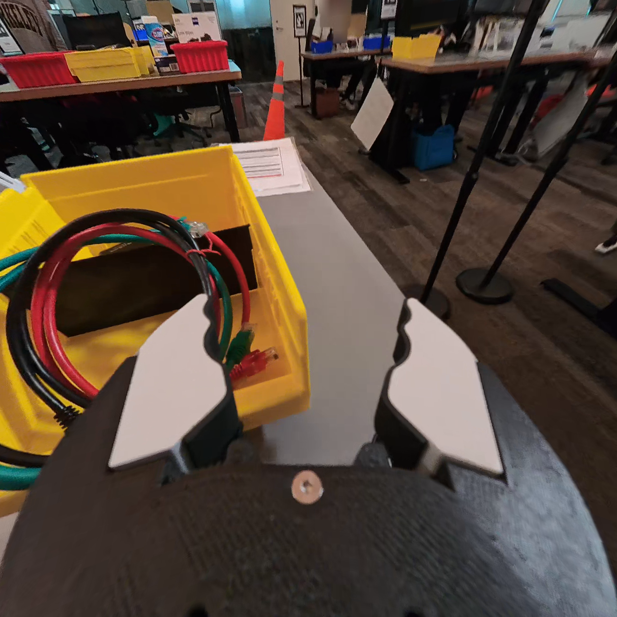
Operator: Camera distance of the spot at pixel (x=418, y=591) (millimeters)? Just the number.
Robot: 39
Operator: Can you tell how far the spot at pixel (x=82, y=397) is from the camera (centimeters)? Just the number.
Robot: 17.4
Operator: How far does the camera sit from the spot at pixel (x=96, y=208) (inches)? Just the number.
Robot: 11.6
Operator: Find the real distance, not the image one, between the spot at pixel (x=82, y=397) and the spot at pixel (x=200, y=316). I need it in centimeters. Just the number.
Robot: 13.9
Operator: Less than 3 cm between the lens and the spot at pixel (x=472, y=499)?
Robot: No.
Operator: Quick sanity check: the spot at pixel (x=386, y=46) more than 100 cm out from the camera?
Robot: Yes.
